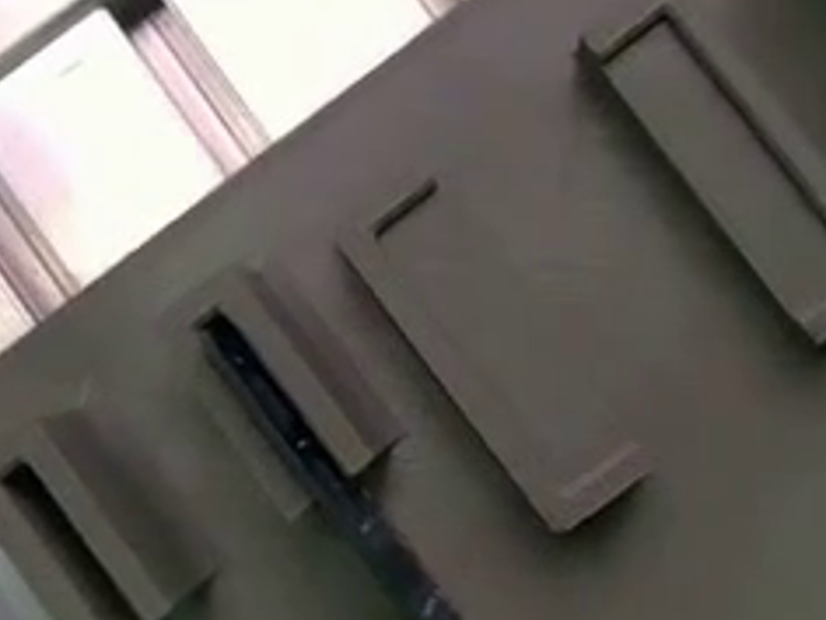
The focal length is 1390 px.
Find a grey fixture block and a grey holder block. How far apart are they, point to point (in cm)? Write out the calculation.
Grey fixture block: at (509, 359), depth ≈ 20.8 cm
Grey holder block: at (736, 148), depth ≈ 20.7 cm
Difference across the image ≈ 4.6 cm
Depth difference = 20.8 − 20.7 = 0.1 cm
Distance = √(difference across the image² + depth difference²) = √(4.6² + 0.1²) = 4.6 cm
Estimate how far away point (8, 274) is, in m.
0.23
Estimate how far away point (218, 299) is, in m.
0.20
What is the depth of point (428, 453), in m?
0.22
